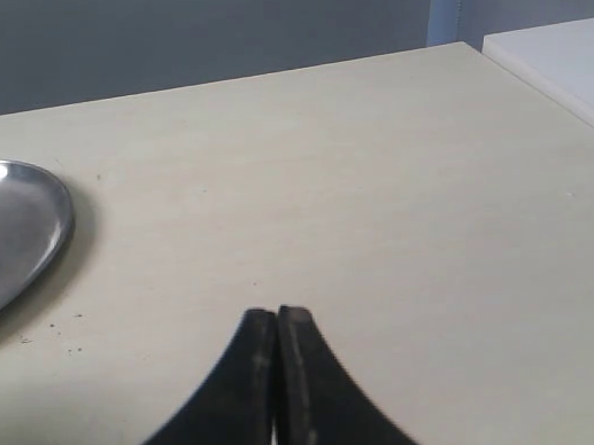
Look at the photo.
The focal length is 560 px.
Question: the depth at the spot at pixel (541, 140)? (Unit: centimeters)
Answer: 48.6 cm.

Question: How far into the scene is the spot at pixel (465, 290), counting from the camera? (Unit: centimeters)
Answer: 35.9 cm.

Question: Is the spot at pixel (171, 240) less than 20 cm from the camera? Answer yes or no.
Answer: No.

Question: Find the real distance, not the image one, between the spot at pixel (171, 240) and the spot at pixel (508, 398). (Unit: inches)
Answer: 9.8 in.

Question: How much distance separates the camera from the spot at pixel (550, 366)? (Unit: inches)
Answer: 12.3 in.

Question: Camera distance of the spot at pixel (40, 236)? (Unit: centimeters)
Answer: 42.9 cm.

